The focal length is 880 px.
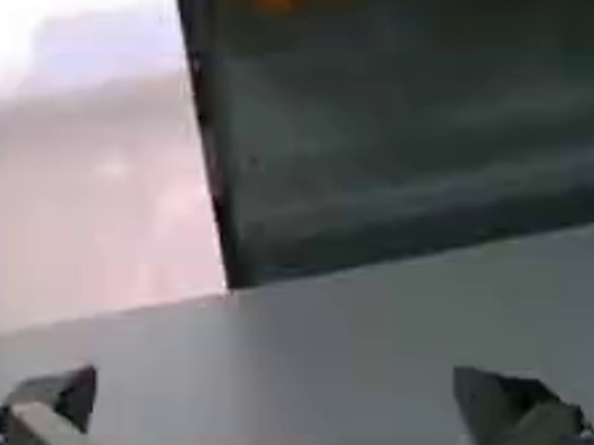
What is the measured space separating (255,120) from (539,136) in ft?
1.545

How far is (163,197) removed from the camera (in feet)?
5.768

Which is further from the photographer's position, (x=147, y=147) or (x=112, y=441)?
(x=147, y=147)

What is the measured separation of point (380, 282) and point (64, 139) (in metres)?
1.245

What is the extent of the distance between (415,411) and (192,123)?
1.370m

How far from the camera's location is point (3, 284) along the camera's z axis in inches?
70.34

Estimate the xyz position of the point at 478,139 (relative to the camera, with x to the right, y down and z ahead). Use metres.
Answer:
(0.295, -0.139, 1.464)

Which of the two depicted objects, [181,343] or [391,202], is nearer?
[181,343]

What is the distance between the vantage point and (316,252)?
1540 mm

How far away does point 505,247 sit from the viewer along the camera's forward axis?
64.6cm

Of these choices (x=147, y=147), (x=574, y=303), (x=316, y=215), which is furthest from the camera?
(x=147, y=147)

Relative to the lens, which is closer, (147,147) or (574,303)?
(574,303)

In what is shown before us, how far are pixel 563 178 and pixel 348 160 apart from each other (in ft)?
1.223

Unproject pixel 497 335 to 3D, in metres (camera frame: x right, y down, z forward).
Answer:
(0.106, 0.060, 0.486)

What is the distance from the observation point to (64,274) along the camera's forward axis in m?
1.786

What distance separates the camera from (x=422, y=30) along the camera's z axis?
1526 mm

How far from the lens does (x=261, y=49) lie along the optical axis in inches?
59.28

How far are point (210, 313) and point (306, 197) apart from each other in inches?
26.06

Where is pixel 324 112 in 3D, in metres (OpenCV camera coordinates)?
(0.045, -0.194, 1.538)

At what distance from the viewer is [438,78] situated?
154.6 centimetres

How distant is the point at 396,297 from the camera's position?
57.4cm

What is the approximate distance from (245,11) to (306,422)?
1170mm

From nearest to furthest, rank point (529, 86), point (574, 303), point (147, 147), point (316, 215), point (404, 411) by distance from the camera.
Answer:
point (404, 411) < point (574, 303) < point (316, 215) < point (529, 86) < point (147, 147)
